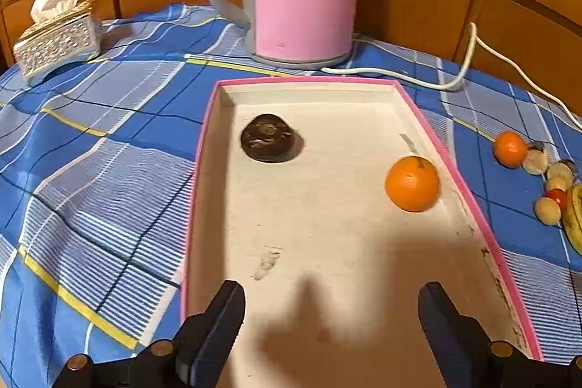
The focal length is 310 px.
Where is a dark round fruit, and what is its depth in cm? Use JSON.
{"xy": [266, 140], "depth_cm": 23.2}
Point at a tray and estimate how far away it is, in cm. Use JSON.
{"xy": [331, 364], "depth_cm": 15.3}
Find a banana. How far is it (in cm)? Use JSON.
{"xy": [574, 217], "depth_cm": 24.0}
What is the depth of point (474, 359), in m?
0.068
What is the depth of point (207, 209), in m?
0.200
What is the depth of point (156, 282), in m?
0.169
